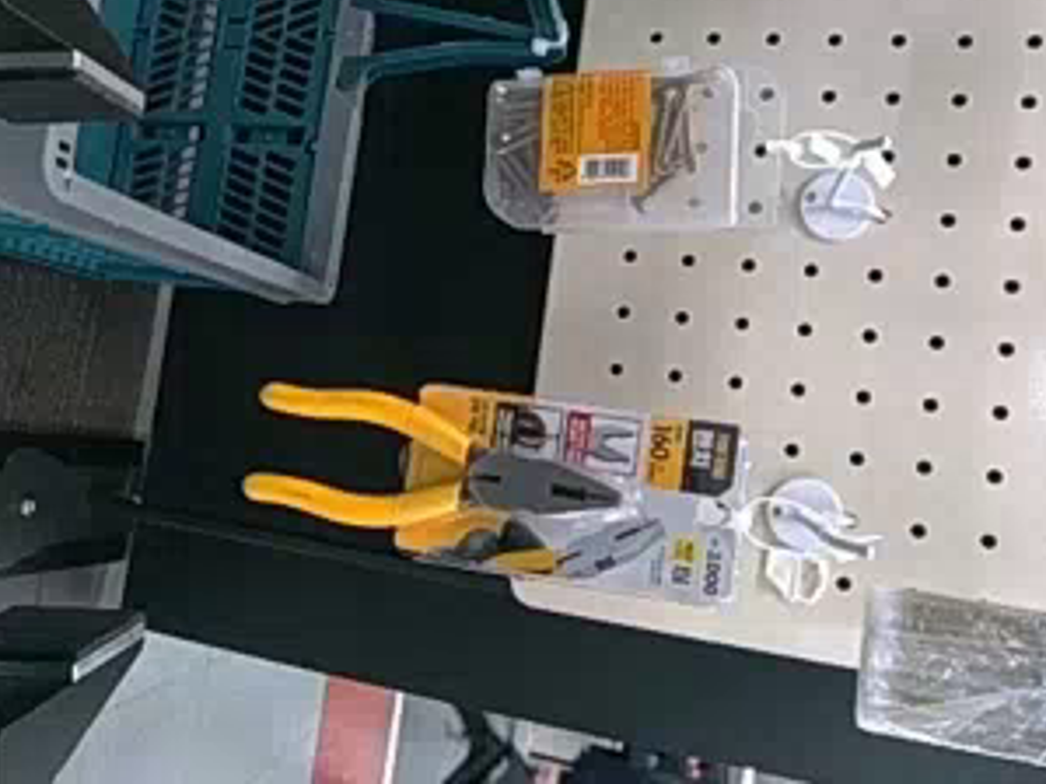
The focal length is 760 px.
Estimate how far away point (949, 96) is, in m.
0.346
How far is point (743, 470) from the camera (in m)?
0.275
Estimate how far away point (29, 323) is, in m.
0.383
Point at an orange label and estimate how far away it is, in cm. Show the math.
Pixel: (599, 106)
Opposite edges: (594, 75), (594, 187)
Apparent size = 187 - 75 = 112 px
True size ≈ 5.3 cm
Depth = focal length × true size / apparent size = 760 × 5.3 / 112 = 36.0 cm
